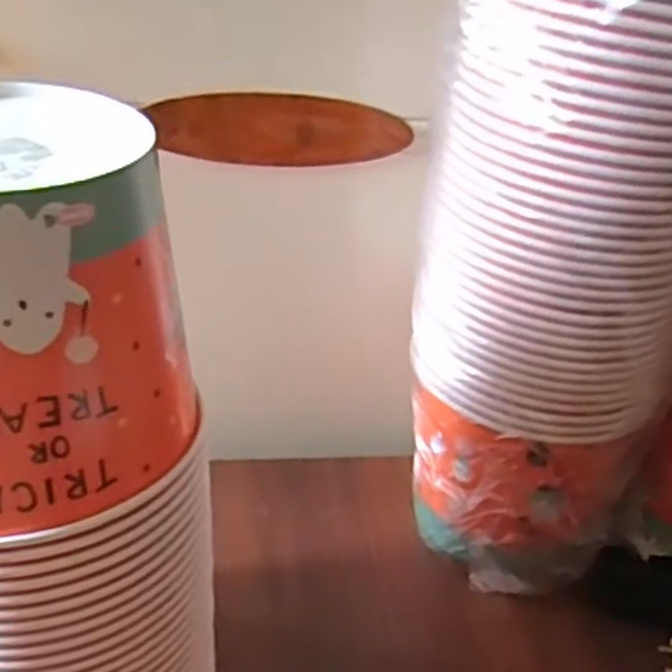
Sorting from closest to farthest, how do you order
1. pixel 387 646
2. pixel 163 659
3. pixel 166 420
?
pixel 166 420 → pixel 163 659 → pixel 387 646

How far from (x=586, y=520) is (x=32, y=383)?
412 mm

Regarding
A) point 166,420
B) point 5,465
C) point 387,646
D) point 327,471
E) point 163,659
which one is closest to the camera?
point 5,465

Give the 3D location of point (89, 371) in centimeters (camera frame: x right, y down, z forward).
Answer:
(-9.1, 1.5, 32.7)

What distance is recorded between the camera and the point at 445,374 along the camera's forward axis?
21.24 inches

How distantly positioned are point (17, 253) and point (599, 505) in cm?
44.3

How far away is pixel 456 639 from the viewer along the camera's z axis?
54.3 centimetres

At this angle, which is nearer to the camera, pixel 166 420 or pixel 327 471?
pixel 166 420

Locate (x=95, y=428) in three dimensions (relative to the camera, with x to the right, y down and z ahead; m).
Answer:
(-0.093, 0.037, 0.336)

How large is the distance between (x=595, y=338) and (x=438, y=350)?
0.340ft

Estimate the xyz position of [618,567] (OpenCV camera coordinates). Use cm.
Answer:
(21.0, 17.2, 59.1)

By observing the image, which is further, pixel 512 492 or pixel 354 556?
pixel 354 556

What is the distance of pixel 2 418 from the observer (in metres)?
0.32

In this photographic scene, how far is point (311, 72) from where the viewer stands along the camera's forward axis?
72.6cm

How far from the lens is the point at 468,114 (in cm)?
47.5

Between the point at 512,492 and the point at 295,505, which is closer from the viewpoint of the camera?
the point at 512,492

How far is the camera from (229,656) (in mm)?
512

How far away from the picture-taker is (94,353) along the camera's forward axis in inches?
12.83

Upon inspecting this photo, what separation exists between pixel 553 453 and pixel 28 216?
36.4cm

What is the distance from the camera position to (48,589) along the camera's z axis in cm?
35.7

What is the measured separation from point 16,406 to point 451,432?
0.32 m

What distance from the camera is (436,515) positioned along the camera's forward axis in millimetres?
609

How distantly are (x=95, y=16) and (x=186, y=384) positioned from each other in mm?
406
